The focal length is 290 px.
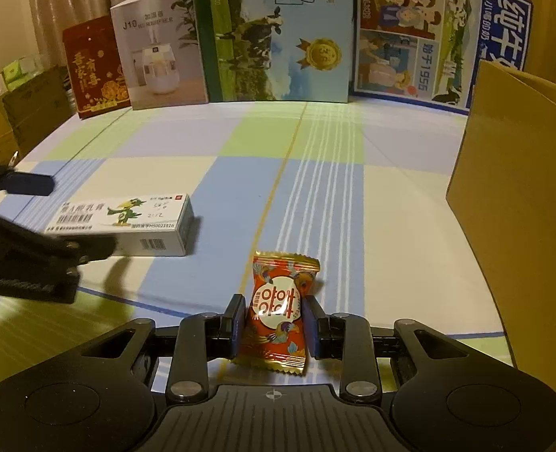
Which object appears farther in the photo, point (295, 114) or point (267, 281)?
point (295, 114)

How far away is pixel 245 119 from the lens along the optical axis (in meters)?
0.359

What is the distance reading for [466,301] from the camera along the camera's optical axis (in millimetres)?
166

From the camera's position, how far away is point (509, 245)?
14.6 cm

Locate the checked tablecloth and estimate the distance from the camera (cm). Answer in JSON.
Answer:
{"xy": [314, 178], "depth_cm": 26.3}

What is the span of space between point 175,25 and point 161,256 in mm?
322

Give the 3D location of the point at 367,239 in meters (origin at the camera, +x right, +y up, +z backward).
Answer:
(0.065, -0.009, -0.210)

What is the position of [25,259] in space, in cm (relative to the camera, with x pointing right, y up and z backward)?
(-12.5, -1.6, -10.9)

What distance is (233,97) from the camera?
0.401 meters

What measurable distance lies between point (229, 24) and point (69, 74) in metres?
0.284

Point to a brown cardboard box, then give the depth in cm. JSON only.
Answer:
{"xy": [526, 202], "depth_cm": 12.7}

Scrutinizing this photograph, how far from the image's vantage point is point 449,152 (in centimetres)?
29.6

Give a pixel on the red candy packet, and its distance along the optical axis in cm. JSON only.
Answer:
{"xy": [279, 310], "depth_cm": 13.2}

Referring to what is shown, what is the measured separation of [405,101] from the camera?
1.307 ft

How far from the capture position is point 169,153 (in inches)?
12.17

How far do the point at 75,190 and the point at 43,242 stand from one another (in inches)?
7.30

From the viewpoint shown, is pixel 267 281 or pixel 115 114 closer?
pixel 267 281

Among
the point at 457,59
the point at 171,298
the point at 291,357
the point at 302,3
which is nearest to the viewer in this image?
the point at 291,357

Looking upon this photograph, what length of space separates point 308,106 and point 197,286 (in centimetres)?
29.5

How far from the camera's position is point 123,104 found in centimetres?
42.7
